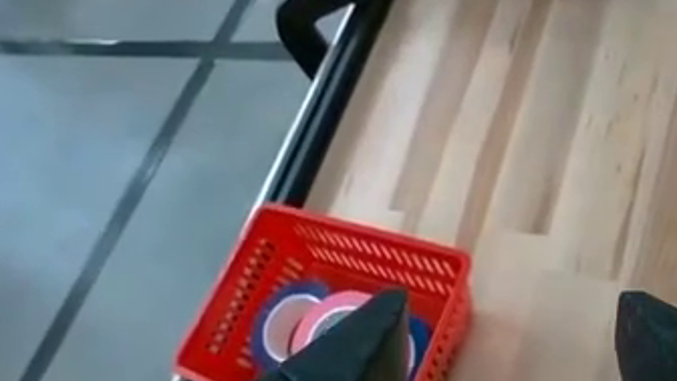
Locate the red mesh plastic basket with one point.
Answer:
(264, 287)

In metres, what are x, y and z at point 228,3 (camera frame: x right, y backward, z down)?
(-0.371, -2.442, -0.659)

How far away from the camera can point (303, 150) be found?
0.512 m

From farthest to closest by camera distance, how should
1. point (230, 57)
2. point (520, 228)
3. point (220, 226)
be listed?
point (230, 57) > point (220, 226) > point (520, 228)

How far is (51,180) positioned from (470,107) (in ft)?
6.926

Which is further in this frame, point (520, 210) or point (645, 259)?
point (520, 210)

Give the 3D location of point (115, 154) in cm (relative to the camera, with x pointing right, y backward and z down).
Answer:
(-68.9, -223.9, -11.1)

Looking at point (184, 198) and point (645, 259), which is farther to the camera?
point (184, 198)

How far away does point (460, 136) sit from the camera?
0.467m

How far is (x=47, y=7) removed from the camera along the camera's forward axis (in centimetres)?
306.4

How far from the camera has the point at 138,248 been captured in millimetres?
1938

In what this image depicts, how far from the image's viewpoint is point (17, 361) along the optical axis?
192.1 cm

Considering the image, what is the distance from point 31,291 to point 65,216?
249 mm

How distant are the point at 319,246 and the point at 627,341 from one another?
33.3 cm

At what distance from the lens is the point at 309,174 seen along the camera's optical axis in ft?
1.668

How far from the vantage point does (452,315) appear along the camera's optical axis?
13.44 inches

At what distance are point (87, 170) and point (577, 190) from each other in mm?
2086

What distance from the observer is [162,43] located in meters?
2.487
